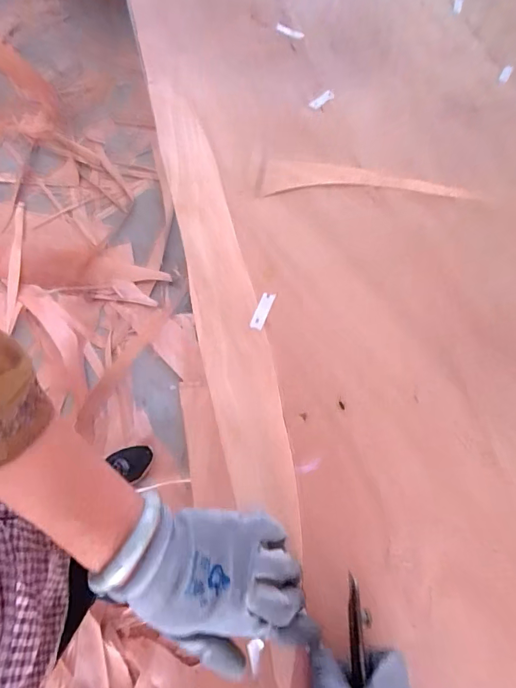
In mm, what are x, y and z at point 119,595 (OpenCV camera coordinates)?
(-97, 175, 279)

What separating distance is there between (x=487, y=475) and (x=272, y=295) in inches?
10.77

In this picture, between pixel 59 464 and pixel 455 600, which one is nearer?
pixel 59 464

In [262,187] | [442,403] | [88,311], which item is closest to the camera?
[442,403]

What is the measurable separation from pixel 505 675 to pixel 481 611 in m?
0.043

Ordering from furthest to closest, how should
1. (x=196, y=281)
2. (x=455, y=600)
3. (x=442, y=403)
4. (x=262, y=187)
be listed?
(x=262, y=187) > (x=196, y=281) > (x=442, y=403) > (x=455, y=600)

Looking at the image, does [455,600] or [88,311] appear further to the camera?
[88,311]

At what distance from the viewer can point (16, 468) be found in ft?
0.817

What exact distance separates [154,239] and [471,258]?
134.4 cm

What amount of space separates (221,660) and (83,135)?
69.51 inches

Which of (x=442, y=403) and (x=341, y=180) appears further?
(x=341, y=180)

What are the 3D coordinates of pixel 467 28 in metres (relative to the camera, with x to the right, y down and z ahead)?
(0.367, -0.553, 0.701)

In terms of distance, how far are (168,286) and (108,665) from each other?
3.373 ft

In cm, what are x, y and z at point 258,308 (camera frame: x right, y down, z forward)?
(0.1, -3.8, 43.4)

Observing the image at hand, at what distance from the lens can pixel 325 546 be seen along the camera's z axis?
13.58 inches

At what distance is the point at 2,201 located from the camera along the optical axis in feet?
4.752

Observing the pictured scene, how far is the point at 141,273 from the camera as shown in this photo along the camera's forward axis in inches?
53.26

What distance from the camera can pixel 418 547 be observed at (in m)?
0.348

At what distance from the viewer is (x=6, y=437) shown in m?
0.243

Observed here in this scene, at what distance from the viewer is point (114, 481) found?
27.3cm

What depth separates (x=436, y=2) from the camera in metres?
0.731

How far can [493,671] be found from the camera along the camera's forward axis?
31.4 cm

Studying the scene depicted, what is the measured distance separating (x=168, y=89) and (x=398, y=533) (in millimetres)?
625
